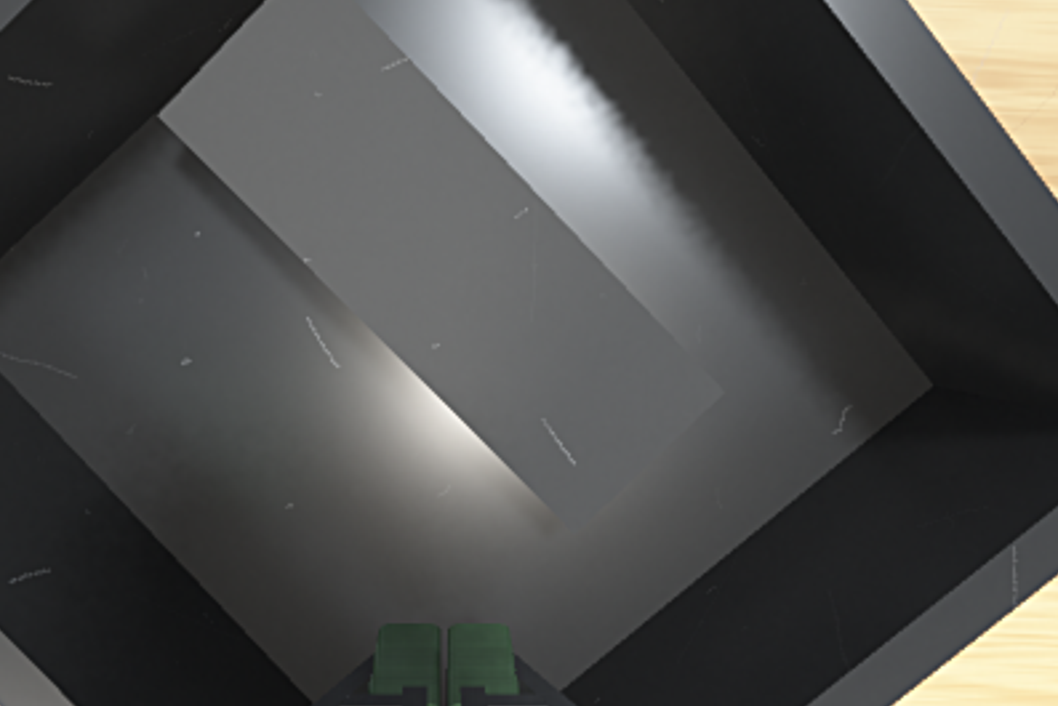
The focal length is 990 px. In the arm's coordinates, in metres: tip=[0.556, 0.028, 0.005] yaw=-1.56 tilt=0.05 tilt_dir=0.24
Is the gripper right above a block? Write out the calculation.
Block: pixel (438, 246)
Spot straight below the gripper: (445, 619)
Gap right in the picture ≈ -0.001 m
Gap up in the picture ≈ 0.057 m
Picture right, in the arm's axes = (cos(yaw), sin(yaw)) = (cos(-1.56), sin(-1.56)) = (0.011, -1.000)
Picture up, in the arm's axes = (-sin(yaw), cos(yaw)) = (1.000, 0.011)
Move = gap right × picture right + gap up × picture up = -0.001 × (0.011, -1.000) + 0.057 × (1.000, 0.011) = (0.057, 0.002) m
Target = tip + move = (0.556, 0.028) + (0.057, 0.002) = (0.613, 0.030) m
Length of the move = √(0.057² + 0.002²) = 0.057 m
Lined up (within 0.02 m)? 0.057 ≥ 0.02, so no
